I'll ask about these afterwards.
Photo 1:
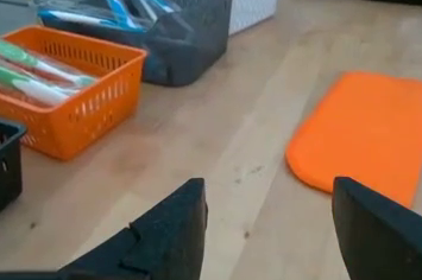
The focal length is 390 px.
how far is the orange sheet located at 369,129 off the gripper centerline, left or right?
Right: 10.7 cm.
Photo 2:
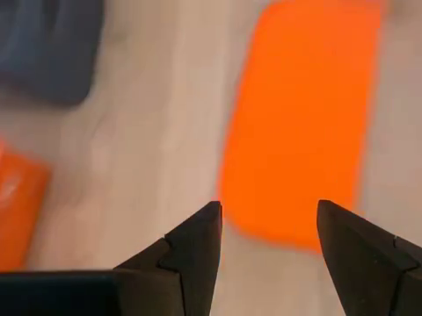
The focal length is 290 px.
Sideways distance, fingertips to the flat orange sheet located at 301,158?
Right: 3.4 cm.
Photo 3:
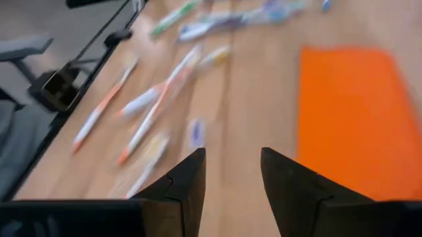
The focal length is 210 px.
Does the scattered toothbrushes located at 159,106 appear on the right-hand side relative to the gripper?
No.
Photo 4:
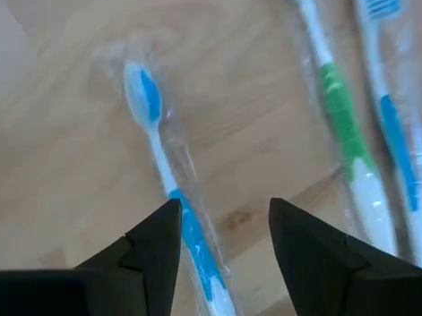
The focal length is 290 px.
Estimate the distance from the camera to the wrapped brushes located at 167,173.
15.1 cm.
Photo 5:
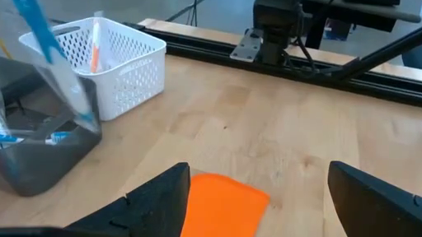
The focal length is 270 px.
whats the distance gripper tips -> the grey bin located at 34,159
26.9 cm.
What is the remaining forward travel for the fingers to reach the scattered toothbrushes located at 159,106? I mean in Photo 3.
16.7 cm.
